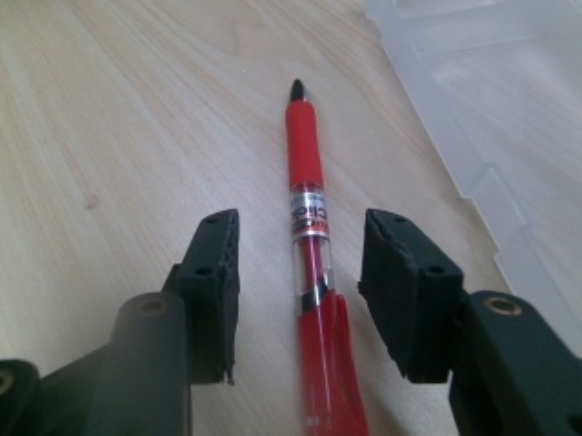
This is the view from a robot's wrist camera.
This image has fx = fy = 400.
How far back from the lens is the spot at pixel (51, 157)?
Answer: around 15.1cm
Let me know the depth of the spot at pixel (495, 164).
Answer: around 14.5cm
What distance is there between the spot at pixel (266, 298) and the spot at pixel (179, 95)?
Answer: around 9.9cm
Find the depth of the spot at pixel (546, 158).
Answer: around 14.8cm
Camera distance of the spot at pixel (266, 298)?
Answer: around 12.2cm
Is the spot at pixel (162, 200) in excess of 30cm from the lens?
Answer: no
